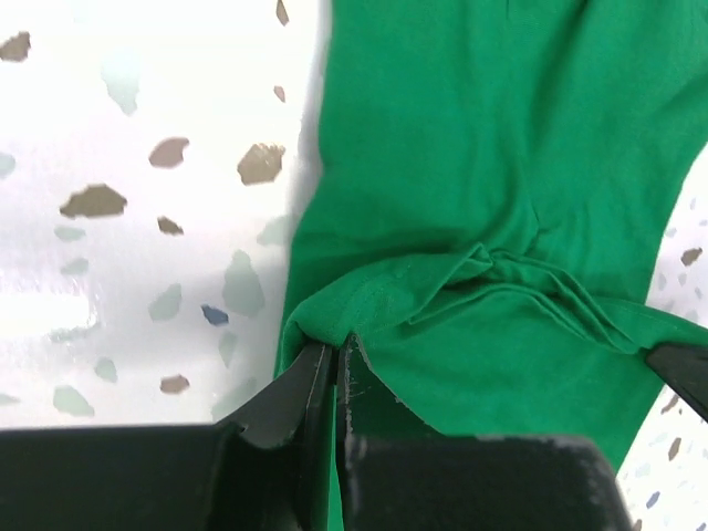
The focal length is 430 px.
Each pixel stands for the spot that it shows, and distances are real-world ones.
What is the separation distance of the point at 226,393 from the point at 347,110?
0.403ft

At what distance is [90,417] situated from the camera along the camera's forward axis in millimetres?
159

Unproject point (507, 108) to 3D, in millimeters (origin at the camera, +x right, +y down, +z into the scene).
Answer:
(63, -69, 185)

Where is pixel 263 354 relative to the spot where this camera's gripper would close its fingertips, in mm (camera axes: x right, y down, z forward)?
(-32, 11, 31)

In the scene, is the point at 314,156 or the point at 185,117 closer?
the point at 185,117

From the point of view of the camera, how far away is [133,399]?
0.537 ft

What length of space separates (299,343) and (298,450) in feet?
0.313

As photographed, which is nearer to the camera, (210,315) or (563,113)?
(210,315)

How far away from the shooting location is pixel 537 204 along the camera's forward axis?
7.87 inches

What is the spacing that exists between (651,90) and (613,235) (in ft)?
0.236

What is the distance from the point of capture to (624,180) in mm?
222

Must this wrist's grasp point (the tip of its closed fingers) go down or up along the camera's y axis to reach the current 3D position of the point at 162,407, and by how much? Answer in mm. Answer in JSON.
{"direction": "down", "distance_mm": 30}

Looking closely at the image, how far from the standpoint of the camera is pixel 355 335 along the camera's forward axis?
5.51 inches

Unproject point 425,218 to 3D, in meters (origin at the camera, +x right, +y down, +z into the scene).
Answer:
(0.027, -0.021, 0.179)

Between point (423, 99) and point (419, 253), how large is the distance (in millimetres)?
61

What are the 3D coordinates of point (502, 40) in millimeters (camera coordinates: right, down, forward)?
(59, -95, 177)

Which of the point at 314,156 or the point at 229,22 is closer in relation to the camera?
the point at 229,22

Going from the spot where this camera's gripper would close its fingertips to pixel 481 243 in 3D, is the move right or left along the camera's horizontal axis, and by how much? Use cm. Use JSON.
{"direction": "right", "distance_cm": 5.9}

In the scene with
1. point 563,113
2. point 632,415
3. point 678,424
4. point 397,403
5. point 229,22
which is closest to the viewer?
point 397,403

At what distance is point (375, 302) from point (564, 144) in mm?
119

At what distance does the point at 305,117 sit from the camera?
0.161 m

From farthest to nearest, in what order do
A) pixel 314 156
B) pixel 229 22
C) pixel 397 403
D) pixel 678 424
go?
pixel 678 424
pixel 314 156
pixel 229 22
pixel 397 403

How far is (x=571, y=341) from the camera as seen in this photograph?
22.0 centimetres

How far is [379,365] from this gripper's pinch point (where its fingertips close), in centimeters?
3.7

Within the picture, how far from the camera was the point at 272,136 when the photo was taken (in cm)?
15.8

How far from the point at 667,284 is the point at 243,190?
26.7 cm

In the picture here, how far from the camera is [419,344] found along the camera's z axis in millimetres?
188
